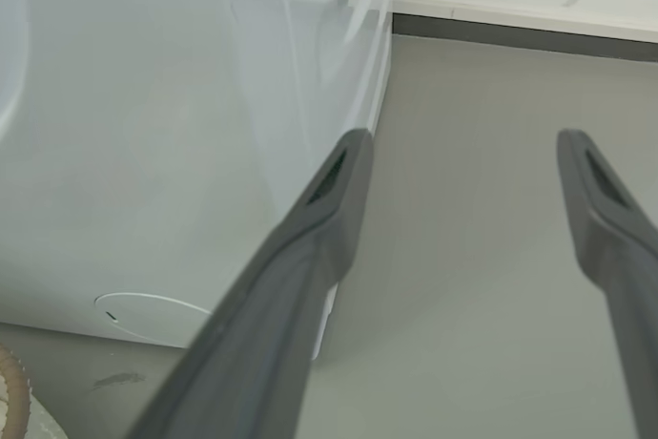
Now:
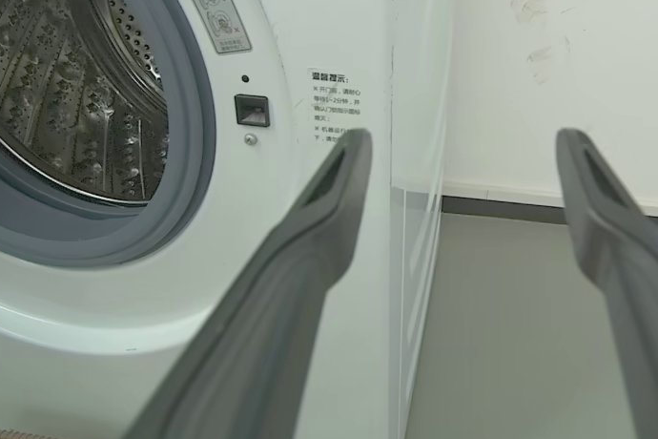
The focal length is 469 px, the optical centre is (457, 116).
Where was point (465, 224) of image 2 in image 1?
[424, 49]
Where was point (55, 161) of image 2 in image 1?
out of view
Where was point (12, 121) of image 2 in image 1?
out of view
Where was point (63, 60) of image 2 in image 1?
out of view
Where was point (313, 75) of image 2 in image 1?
out of view
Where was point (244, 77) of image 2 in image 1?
out of view
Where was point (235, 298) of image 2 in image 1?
on the gripper
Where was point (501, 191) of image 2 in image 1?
[464, 8]
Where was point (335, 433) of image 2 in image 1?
[225, 286]
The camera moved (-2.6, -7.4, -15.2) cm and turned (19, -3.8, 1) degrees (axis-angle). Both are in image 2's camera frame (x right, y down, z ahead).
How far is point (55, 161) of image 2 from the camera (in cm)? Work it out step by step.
In image 1: out of view, so can't triangulate
Depth by eye ~ 58.4 cm
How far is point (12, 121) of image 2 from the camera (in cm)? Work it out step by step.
In image 1: out of view, so can't triangulate
Depth by eye ~ 54.7 cm
